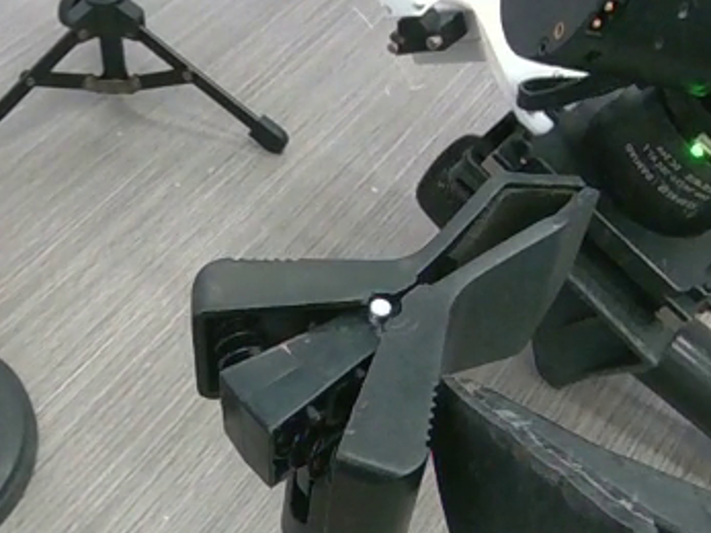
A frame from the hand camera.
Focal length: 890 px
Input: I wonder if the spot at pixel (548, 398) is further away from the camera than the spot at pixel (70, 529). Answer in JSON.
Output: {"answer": true}
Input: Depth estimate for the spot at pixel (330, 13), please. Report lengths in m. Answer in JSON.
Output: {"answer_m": 0.603}
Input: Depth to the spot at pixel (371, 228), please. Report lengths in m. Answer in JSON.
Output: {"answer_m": 0.474}
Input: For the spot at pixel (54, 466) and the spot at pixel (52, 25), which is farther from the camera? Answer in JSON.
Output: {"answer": "spot at pixel (52, 25)"}
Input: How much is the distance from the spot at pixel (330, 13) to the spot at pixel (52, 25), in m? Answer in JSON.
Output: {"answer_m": 0.188}
